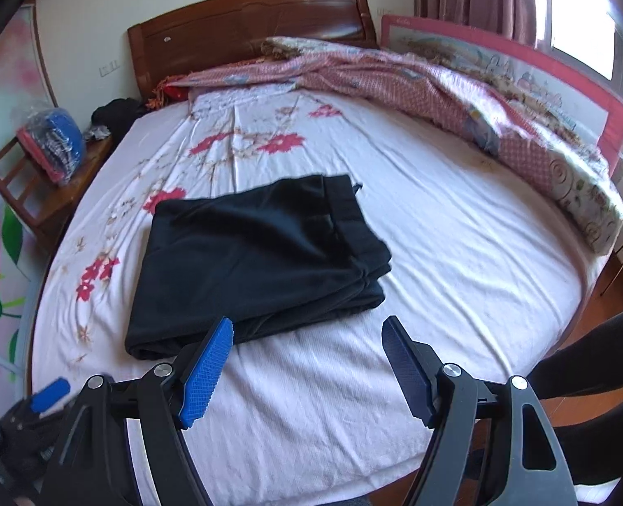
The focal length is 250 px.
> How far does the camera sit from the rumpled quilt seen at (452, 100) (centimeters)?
49.3 centimetres
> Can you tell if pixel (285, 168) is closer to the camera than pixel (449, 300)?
no
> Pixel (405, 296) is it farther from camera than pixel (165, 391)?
yes
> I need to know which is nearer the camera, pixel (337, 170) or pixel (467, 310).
pixel (467, 310)
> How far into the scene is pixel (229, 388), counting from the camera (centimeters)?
23.2 centimetres
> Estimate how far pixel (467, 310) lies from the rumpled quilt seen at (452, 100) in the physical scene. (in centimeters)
54.2 centimetres
